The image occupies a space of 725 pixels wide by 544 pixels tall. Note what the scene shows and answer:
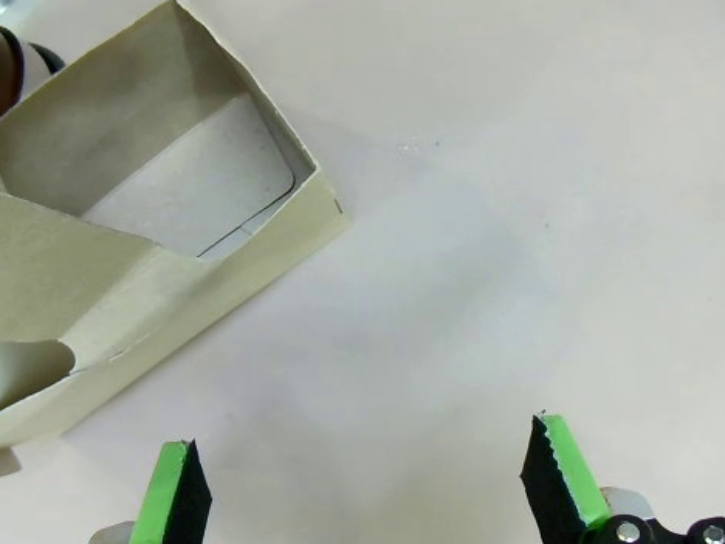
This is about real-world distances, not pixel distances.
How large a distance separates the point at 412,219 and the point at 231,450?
0.424 feet

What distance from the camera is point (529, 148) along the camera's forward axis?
24.1cm

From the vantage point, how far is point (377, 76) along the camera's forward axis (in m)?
0.251

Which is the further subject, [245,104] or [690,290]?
[245,104]

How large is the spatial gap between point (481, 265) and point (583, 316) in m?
0.050

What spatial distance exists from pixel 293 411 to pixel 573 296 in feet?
0.430

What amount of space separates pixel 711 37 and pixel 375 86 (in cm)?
18.3

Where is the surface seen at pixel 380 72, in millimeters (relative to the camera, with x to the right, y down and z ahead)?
(9, -93, 251)

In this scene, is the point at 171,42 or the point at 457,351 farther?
the point at 457,351

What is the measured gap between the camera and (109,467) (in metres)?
0.240

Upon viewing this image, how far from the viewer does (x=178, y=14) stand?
17.6 centimetres

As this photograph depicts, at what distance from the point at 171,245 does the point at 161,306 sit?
0.278ft

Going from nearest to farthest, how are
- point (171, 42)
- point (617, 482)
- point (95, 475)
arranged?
point (171, 42)
point (617, 482)
point (95, 475)

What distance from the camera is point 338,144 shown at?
24.8 centimetres

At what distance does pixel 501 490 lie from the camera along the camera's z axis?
22.4 cm

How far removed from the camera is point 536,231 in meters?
0.236

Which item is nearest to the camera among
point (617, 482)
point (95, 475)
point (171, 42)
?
point (171, 42)

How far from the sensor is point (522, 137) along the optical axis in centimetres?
24.1

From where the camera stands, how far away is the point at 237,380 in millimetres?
240

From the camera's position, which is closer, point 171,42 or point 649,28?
point 171,42

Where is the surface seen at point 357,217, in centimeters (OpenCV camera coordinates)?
(-0.2, -2.4, 24.4)

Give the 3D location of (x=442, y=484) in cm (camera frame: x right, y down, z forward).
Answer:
(3.5, 9.0, 22.7)

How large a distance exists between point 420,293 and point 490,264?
33 millimetres
